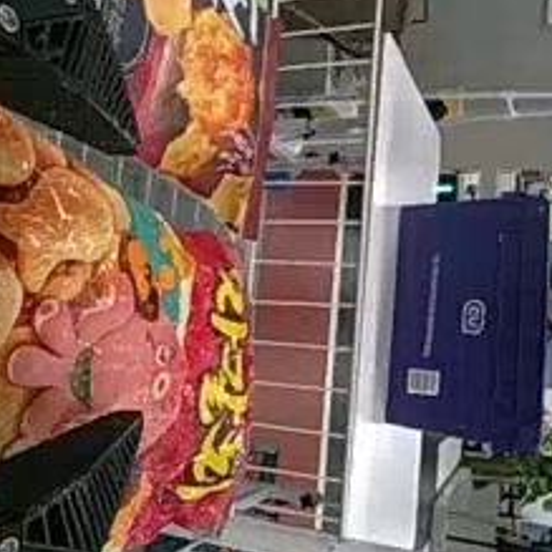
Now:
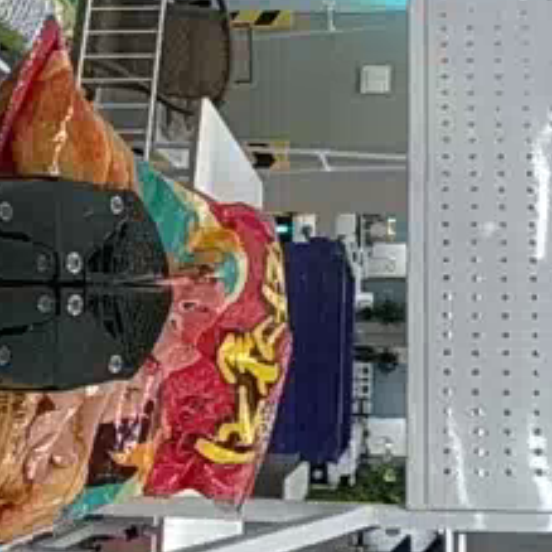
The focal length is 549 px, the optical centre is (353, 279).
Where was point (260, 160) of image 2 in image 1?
[434, 110]
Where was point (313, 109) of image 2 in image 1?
[492, 48]
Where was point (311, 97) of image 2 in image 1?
[490, 34]
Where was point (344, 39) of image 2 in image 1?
out of view
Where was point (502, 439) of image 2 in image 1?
out of view
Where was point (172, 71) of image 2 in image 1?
[345, 13]
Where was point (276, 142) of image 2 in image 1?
[449, 89]
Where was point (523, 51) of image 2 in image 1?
out of view
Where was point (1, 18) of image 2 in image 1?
out of view
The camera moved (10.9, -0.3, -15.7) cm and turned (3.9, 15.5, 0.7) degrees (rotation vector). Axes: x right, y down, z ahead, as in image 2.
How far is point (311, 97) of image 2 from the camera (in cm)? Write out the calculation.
Same point in image 1: (490, 34)
Lens distortion: small
Without the rotation = (490, 34) rotated by (-3.9, -15.5, -0.7) degrees = (335, 83)
Disparity in x = 335 - 311 = 24 px
Pixels from centre = 335 - 353 = -18 px
Depth = (focal length · move right - pixels from centre · move ahead) / disparity = (549 · 10.9 - (-18) · (-15.7)) / 24 = (5984.1 - 282.6) / 24 = 5701.5 / 24 = 237.6 cm
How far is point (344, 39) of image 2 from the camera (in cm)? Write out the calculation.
Same point in image 1: out of view, so can't triangulate
Depth ≈ 238.2 cm
